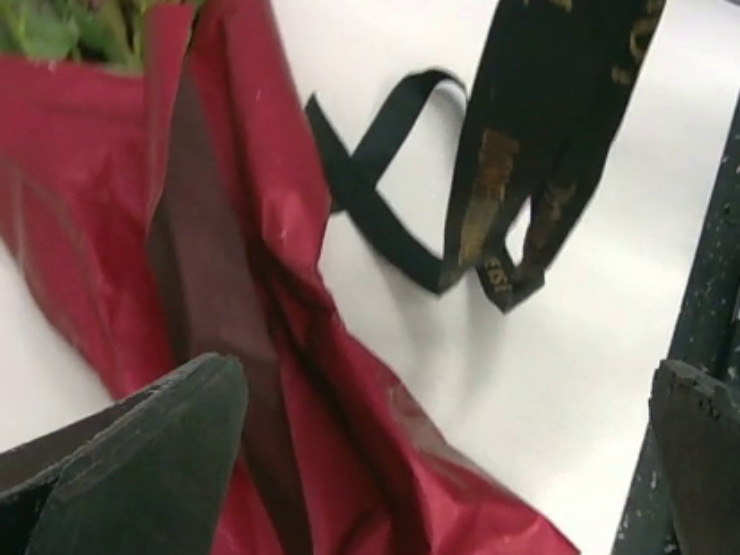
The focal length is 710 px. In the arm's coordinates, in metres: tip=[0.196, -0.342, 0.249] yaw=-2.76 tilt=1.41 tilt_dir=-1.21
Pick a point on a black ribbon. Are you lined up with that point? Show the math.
Black ribbon: at (577, 68)
Going straight down, the gripper lands at: (400, 534)
Gap right in the image ≈ 0.047 m
Gap up in the image ≈ 0.122 m
Image right, in the arm's axes = (cos(yaw), sin(yaw)) = (cos(-2.76), sin(-2.76)) = (-0.928, -0.372)
Image up, in the arm's axes = (-sin(yaw), cos(yaw)) = (0.372, -0.928)
Move = gap right * image right + gap up * image up = 0.047 * (-0.928, -0.372) + 0.122 * (0.372, -0.928) = (0.002, -0.131) m
Goal = tip + move = (0.196, -0.342) + (0.002, -0.131) = (0.198, -0.473) m
Length of the move = sqrt(0.002^2 + (-0.131)^2) = 0.131 m
Lined up (within 0.02 m)? 0.131 >= 0.02, so no
